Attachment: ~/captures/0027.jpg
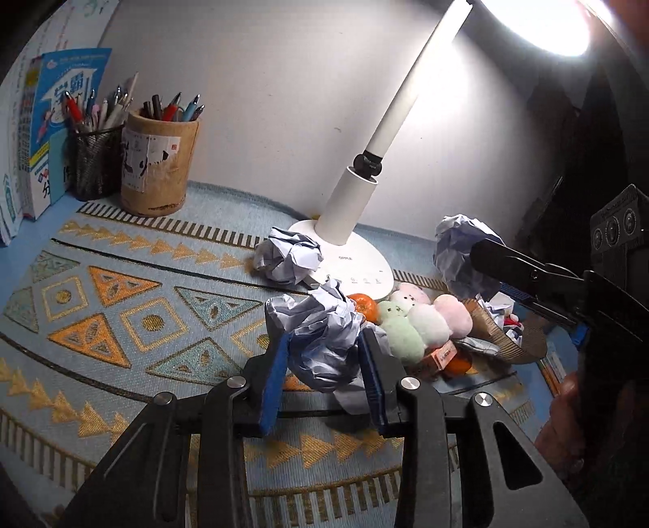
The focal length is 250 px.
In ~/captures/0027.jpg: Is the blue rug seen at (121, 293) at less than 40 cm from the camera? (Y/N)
Y

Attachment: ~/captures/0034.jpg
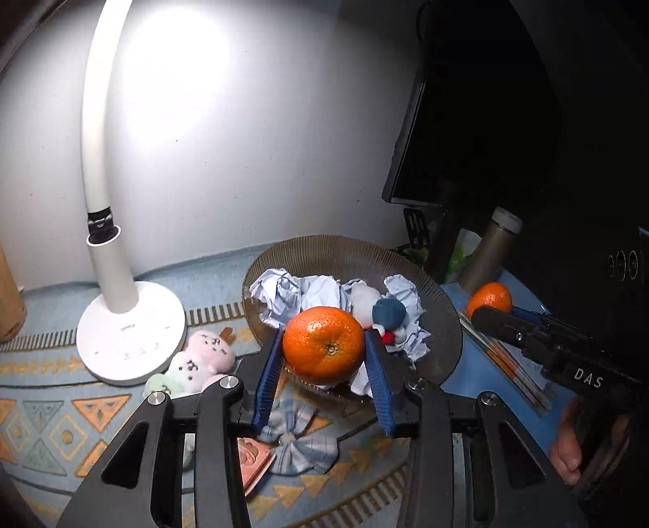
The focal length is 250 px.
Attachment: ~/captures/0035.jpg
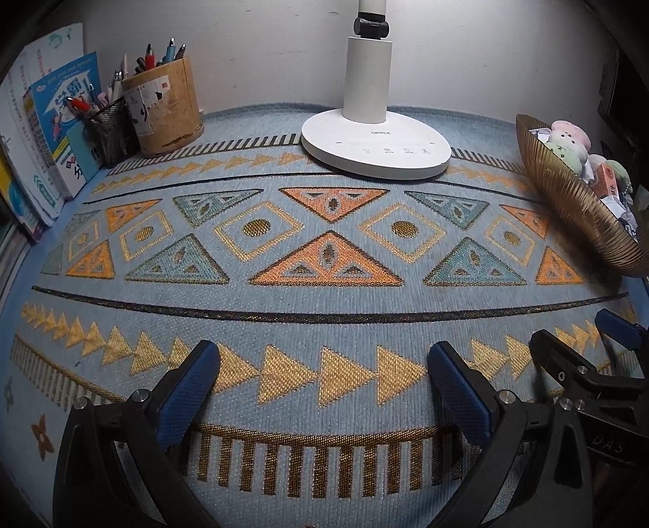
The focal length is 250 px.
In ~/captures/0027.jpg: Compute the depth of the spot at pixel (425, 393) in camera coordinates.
Around 6.7 cm

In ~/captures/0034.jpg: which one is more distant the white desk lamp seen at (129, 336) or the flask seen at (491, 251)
The flask

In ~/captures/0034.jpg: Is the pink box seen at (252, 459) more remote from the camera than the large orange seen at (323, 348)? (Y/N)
Y

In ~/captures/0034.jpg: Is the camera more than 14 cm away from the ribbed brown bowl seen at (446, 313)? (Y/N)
Y

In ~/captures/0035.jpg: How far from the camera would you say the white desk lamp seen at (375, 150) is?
Around 19.6 cm

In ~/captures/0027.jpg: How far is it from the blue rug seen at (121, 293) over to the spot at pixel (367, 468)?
Around 25.2 cm

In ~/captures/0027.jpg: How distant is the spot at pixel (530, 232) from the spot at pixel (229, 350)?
Around 53.7 cm

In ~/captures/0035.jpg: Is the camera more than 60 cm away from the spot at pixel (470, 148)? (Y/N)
N

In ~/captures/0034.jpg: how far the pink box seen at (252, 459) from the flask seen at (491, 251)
Around 51.9 cm

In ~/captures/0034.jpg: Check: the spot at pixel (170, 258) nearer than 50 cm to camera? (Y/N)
Y

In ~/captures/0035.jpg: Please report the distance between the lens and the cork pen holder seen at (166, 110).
Around 20.6 cm

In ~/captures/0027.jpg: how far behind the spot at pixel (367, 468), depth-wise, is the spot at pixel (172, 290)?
Around 5.1 cm

